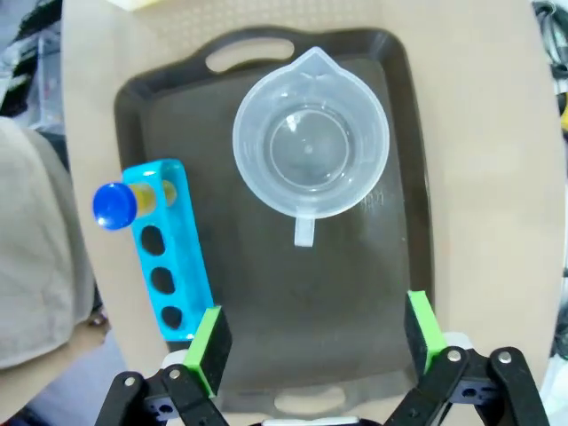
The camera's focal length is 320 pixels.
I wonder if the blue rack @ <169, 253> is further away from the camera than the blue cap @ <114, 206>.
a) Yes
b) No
a)
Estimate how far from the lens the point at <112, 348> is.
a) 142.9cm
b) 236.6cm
a)
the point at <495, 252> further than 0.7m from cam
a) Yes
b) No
b)
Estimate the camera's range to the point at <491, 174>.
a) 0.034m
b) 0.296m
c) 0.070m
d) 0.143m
b)
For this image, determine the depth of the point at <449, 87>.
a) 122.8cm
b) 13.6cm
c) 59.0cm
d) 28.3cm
d)
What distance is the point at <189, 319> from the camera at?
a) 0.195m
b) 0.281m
b)
